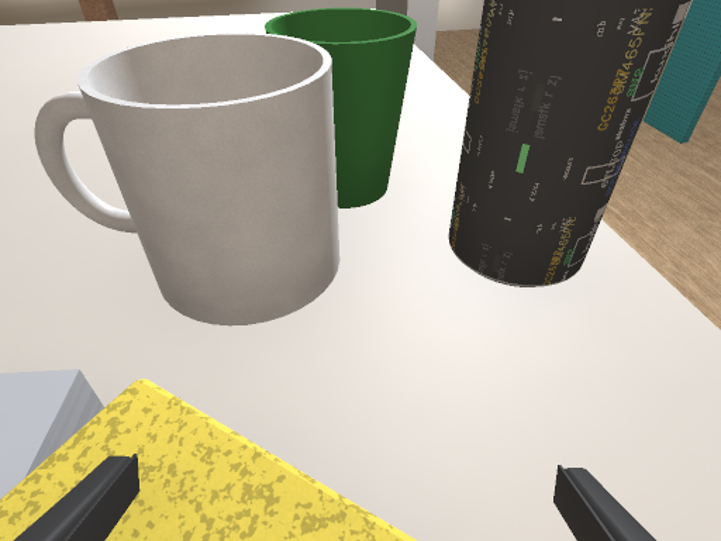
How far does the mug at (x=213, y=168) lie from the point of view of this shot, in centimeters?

The camera is 14.5 centimeters from the mug at (x=213, y=168).

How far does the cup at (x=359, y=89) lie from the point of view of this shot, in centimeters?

The camera is 21.1 centimeters from the cup at (x=359, y=89).

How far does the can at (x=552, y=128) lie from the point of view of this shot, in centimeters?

The camera is 15.8 centimeters from the can at (x=552, y=128).

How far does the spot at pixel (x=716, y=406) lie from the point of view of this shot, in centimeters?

The camera is 16.2 centimeters from the spot at pixel (x=716, y=406).

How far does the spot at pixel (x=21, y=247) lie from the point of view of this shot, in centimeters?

The camera is 23.5 centimeters from the spot at pixel (x=21, y=247).

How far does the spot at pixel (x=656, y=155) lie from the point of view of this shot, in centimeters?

The camera is 237.0 centimeters from the spot at pixel (x=656, y=155).

